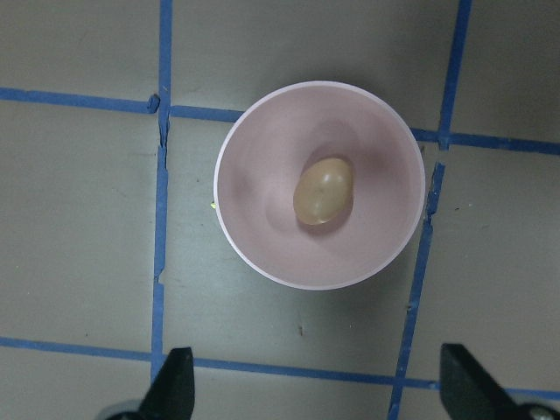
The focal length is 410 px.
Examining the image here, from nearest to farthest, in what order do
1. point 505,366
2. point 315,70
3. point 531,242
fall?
point 315,70 < point 531,242 < point 505,366

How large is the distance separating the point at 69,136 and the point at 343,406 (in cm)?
36.0

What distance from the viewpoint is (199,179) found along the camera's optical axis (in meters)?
0.355

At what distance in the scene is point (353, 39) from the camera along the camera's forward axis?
1.069ft

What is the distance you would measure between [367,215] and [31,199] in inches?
11.64

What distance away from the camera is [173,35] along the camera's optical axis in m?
0.328

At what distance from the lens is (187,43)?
32.9 cm

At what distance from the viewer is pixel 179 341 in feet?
1.287

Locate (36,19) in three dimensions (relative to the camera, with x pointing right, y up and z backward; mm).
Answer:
(-199, 155, -326)

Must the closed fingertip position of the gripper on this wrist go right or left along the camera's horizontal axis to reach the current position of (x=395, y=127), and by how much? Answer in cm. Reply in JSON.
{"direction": "right", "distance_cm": 6.5}

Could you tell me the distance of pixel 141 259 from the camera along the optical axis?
1.225 ft

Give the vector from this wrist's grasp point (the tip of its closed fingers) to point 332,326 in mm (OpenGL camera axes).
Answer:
(36, -52, -226)

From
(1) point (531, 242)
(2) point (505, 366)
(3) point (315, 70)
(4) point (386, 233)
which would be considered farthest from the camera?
(2) point (505, 366)

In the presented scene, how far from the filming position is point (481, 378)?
0.120 meters

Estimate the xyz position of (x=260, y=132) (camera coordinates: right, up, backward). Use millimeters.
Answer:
(-17, 61, -316)

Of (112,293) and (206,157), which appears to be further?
(112,293)

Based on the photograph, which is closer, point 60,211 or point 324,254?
point 324,254

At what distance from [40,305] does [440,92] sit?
0.410 meters

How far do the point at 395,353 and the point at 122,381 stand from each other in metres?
0.271

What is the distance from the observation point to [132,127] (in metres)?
0.345

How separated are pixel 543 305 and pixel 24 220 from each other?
0.483 m

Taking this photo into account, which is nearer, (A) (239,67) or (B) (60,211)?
(A) (239,67)

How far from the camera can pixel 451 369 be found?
136 millimetres

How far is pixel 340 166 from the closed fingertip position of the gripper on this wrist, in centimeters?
18.2

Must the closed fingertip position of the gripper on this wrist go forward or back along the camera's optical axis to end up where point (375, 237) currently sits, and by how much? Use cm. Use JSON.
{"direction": "forward", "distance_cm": 15.8}

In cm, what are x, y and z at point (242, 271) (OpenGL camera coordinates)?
(-3.7, -5.6, -37.5)

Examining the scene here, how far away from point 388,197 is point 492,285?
0.479 feet
